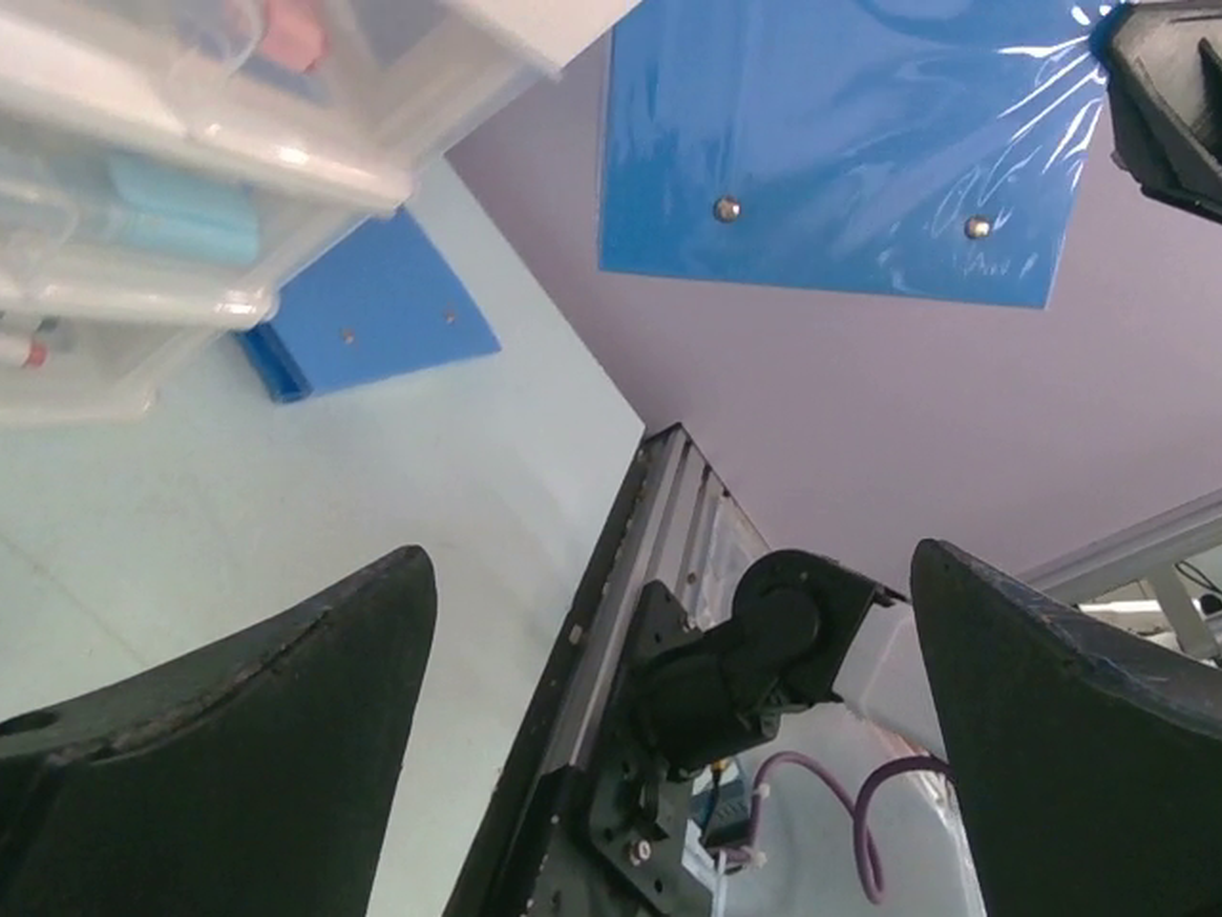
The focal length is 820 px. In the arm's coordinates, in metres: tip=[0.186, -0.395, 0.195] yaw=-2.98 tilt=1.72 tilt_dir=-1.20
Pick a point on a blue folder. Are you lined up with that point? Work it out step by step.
Blue folder: pixel (375, 319)
Where the gripper would land if lowered vertically: (97, 871)
Gap right in the picture ~ -0.025 m (measured parallel to the ground, though from here the point appears right of the landing spot)
Gap up in the picture ~ 0.252 m
Picture right, in the arm's axes = (cos(yaw), sin(yaw)) = (cos(-2.98), sin(-2.98)) = (-0.987, -0.161)
Picture up, in the arm's axes = (-sin(yaw), cos(yaw)) = (0.161, -0.987)
Move = gap right * picture right + gap up * picture up = -0.025 * (-0.987, -0.161) + 0.252 * (0.161, -0.987) = (0.065, -0.245) m
Goal = tip + move = (0.186, -0.395) + (0.065, -0.245) = (0.251, -0.640) m
Length of the move = sqrt(0.065**2 + (-0.245)**2) = 0.253 m
Lined up (within 0.02 m)? 0.253 >= 0.02, so no
